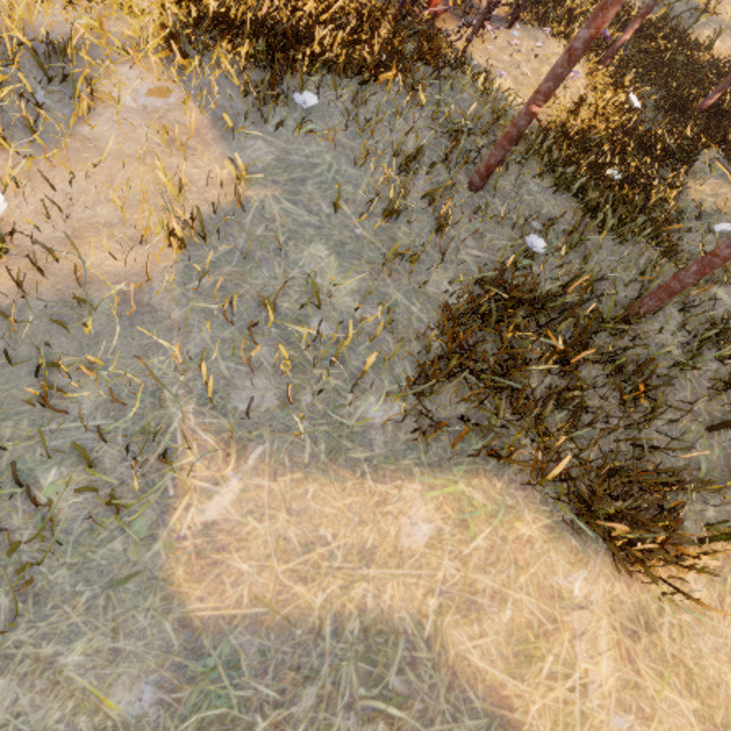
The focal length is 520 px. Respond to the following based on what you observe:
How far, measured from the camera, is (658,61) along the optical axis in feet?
41.7

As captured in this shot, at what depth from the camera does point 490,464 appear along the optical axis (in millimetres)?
4219

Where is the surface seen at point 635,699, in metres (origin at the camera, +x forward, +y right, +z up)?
(3.85, 1.82, -2.25)

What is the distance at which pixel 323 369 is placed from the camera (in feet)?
13.6

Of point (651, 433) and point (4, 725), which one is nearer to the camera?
point (4, 725)

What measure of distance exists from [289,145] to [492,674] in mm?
4887

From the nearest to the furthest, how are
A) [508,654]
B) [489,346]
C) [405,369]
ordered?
[508,654], [405,369], [489,346]

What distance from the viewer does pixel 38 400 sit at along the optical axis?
3.50m

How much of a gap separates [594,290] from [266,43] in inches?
184

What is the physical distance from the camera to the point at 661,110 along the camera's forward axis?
1067 cm

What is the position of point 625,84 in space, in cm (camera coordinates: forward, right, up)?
(1086, 537, 587)

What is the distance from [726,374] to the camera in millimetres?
5828

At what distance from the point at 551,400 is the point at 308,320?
80.2 inches

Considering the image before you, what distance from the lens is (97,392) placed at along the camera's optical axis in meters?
3.63

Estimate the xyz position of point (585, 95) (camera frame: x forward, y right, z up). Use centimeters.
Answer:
(956, 402, 497)

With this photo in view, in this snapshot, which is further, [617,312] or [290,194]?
[617,312]

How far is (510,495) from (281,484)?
5.81ft

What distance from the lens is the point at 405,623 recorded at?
138 inches

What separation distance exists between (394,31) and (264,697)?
788 centimetres

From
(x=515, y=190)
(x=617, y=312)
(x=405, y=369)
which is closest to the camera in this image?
(x=405, y=369)

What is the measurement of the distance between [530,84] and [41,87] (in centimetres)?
842

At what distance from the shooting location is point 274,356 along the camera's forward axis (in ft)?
13.4

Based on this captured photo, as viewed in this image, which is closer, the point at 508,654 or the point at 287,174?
the point at 508,654
